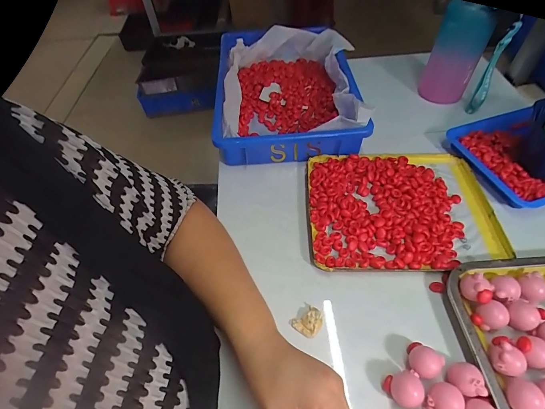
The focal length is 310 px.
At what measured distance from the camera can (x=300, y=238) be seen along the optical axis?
1.447 feet

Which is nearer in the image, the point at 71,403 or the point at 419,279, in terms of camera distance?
the point at 71,403

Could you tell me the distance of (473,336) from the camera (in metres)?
0.325

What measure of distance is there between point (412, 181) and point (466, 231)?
98 millimetres

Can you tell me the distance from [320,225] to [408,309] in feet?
0.486

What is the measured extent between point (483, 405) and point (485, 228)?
0.232 meters

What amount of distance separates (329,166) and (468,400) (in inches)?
12.82

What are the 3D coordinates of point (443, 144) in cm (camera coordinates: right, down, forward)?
(29.3, -10.2, 53.5)

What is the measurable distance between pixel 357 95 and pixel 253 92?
8.79 inches

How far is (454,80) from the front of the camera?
709 mm

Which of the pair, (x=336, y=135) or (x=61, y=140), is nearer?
(x=61, y=140)

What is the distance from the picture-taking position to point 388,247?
40.9cm

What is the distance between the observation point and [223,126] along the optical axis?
1.632 feet

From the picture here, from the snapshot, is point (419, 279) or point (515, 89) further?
point (515, 89)

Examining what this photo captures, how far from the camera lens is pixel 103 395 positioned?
0.661 ft

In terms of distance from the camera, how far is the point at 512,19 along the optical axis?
0.484 m

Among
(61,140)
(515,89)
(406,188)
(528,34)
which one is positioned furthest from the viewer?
(515,89)

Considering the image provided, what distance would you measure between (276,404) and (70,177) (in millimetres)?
232

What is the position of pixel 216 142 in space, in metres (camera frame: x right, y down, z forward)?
(-0.085, -0.094, 0.475)

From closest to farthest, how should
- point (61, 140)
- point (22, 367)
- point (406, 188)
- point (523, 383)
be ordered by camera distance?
point (22, 367), point (61, 140), point (523, 383), point (406, 188)

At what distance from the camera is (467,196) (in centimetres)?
47.3

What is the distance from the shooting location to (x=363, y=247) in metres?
0.412

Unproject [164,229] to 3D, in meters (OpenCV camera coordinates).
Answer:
(-0.116, 0.027, 0.336)
